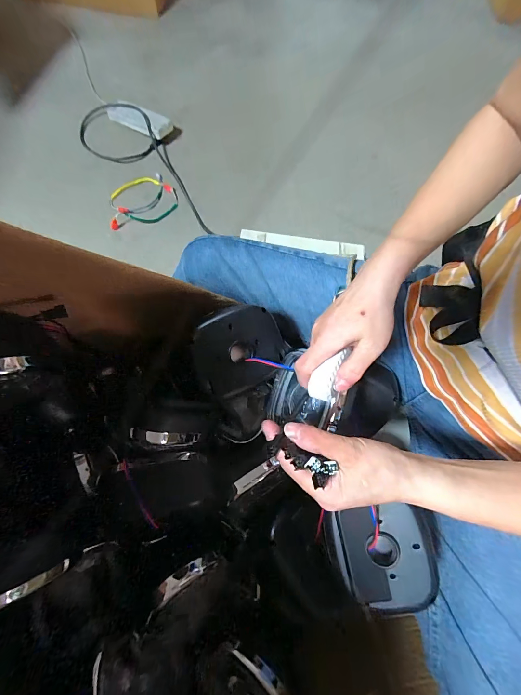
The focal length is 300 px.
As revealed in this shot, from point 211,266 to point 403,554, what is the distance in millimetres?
384

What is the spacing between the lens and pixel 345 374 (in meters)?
0.262

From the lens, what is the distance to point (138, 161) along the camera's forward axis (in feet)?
3.008

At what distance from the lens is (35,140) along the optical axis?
2.880 ft

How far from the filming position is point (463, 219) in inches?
10.74

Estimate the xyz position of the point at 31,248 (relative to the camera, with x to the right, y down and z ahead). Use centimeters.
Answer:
(-16.3, -7.0, 21.6)

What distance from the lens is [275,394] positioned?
0.384 m

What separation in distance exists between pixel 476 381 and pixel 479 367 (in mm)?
15

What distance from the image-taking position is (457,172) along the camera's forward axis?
0.871 feet

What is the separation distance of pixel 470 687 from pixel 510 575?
10.3 cm

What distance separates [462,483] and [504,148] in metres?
0.270

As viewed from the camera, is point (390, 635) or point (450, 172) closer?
point (450, 172)

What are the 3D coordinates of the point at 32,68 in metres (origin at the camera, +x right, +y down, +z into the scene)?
(-0.653, -0.797, 0.869)

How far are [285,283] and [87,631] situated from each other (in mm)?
443

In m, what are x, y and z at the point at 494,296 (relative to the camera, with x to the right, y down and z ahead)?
(0.204, -0.044, 0.265)

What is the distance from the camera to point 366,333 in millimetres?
252

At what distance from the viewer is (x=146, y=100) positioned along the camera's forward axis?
99.5 centimetres

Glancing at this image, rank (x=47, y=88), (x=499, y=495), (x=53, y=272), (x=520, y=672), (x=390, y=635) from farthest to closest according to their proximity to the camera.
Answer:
(x=47, y=88) → (x=390, y=635) → (x=520, y=672) → (x=53, y=272) → (x=499, y=495)

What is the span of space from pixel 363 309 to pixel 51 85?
118.9 cm

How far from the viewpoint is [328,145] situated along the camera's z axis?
1.050 metres

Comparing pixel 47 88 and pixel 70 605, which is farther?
pixel 47 88

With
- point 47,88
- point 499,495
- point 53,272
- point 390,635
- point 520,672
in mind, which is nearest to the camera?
point 499,495

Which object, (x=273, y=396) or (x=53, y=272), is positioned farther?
(x=273, y=396)
